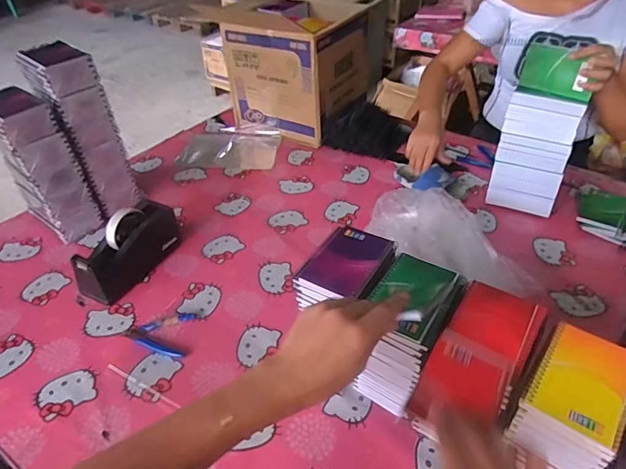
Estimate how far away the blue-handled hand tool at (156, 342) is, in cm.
74.7
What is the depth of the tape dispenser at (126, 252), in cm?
83.3
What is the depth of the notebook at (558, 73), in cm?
85.9
